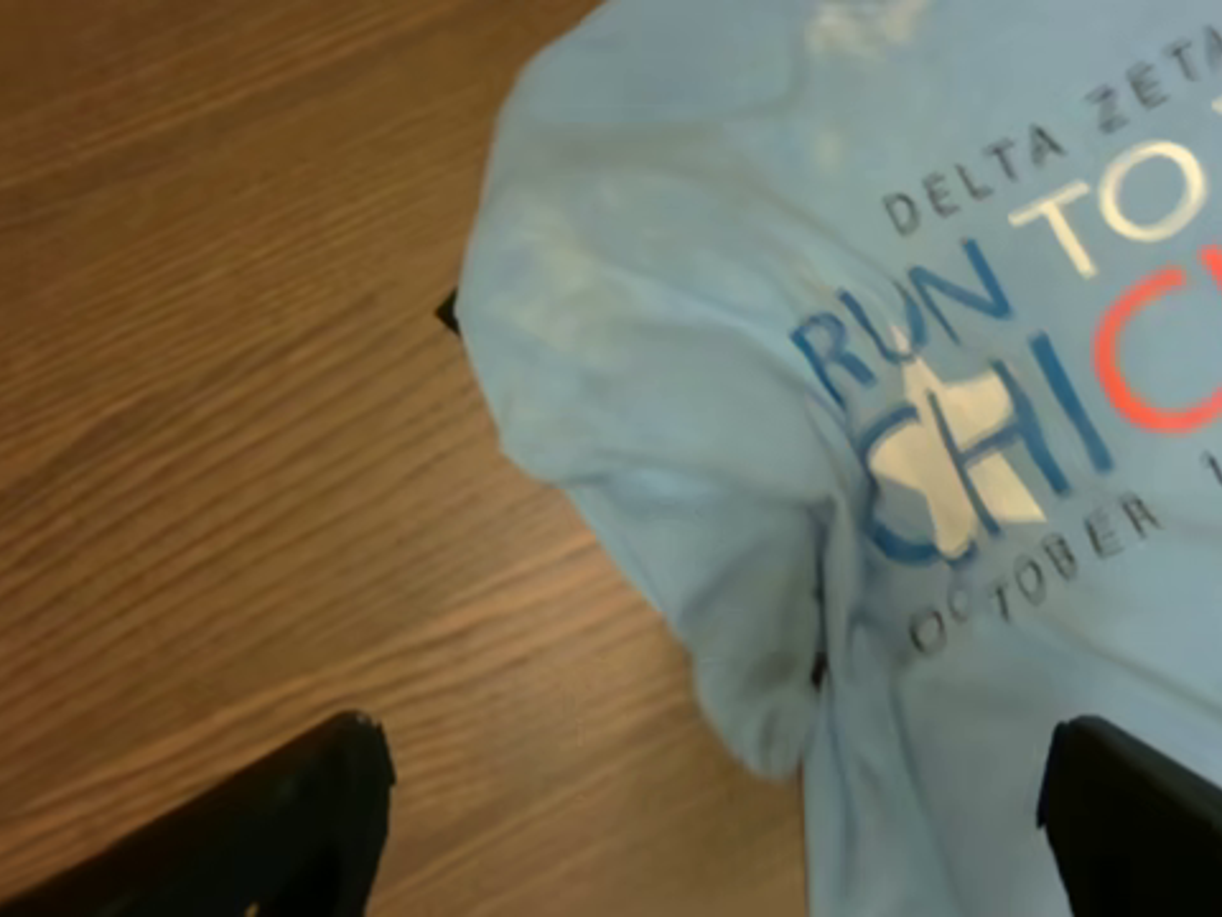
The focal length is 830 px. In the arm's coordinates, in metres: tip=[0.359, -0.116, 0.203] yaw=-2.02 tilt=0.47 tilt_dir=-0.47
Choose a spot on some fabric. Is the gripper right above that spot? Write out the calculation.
Fabric: at (996, 306)
Where the gripper would land: (711, 572)
Gap right in the picture ≈ 0.103 m
Gap up in the picture ≈ 0.097 m
Picture right, in the arm's axes = (cos(yaw), sin(yaw)) = (cos(-2.02), sin(-2.02)) = (-0.434, -0.901)
Picture up, in the arm's axes = (-sin(yaw), cos(yaw)) = (0.901, -0.434)
Move = gap right · picture right + gap up · picture up = 0.103 · (-0.434, -0.901) + 0.097 · (0.901, -0.434) = (0.043, -0.135) m
Target = tip + move = (0.359, -0.116) + (0.043, -0.135) = (0.402, -0.251) m
Distance to move = √(0.043² + (-0.135)²) = 0.142 m
Lined up (within 0.02 m)? 0.142 ≥ 0.02, so no
